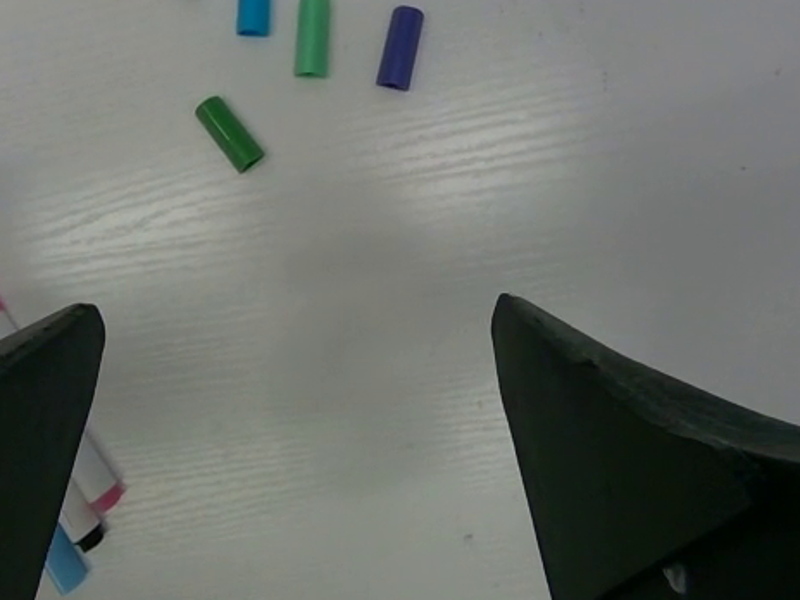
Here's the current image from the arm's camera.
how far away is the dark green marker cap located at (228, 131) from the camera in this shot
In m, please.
approx. 0.266 meters
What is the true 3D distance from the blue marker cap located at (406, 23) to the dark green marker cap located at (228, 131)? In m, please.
approx. 0.080 meters
